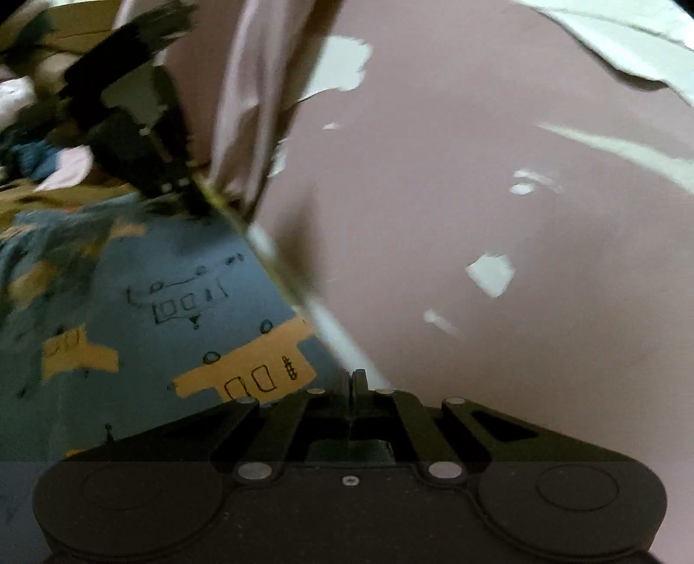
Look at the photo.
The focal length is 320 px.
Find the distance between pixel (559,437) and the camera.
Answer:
Approximately 61 millimetres.
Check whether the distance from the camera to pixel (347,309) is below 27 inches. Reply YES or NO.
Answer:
YES
